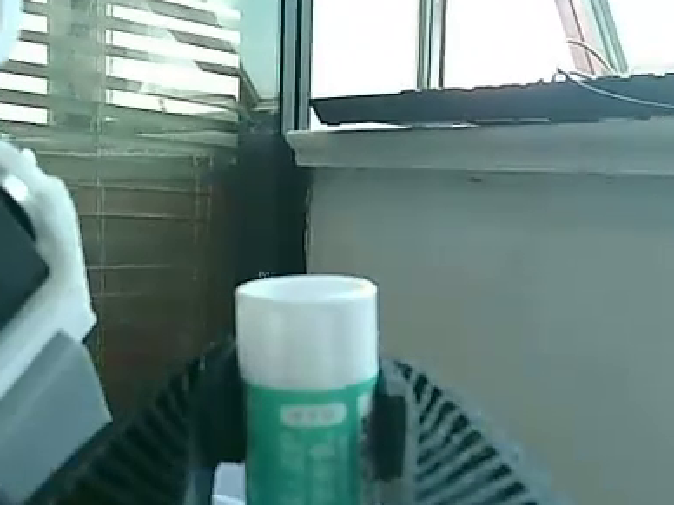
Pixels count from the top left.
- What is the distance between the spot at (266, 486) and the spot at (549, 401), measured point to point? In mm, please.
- ~451 mm
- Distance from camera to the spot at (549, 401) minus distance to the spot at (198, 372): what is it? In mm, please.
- ~417 mm
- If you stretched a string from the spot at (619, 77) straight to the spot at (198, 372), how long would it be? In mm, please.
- ~393 mm
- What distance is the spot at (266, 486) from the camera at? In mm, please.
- ~115 mm
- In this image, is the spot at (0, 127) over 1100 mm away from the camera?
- no
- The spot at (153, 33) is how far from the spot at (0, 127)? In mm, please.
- ~160 mm
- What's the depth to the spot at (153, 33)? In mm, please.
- ~710 mm
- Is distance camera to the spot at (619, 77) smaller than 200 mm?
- no
